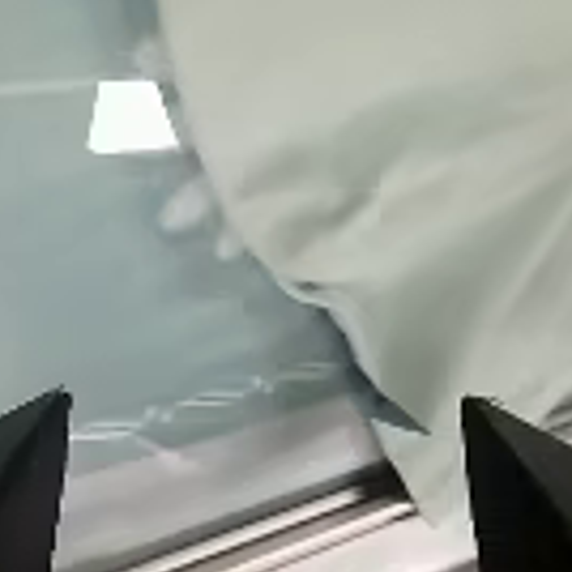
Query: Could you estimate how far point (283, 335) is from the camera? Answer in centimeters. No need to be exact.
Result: The depth is 31cm.
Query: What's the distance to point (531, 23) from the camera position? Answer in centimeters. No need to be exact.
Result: It's roughly 28cm from the lens.
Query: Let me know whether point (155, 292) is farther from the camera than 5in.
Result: Yes
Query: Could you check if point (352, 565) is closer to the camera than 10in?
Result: No
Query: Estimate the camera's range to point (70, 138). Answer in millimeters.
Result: I'd estimate 226mm.
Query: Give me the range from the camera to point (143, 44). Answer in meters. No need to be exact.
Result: About 0.22m.
